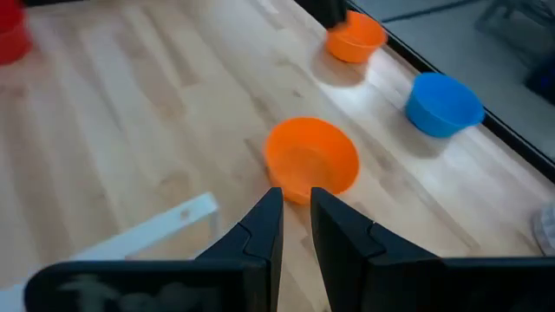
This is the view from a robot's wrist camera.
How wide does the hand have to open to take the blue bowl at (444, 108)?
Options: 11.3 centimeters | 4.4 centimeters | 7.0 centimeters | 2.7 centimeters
11.3 centimeters
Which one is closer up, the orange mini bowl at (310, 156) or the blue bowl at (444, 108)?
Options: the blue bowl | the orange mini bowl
the orange mini bowl
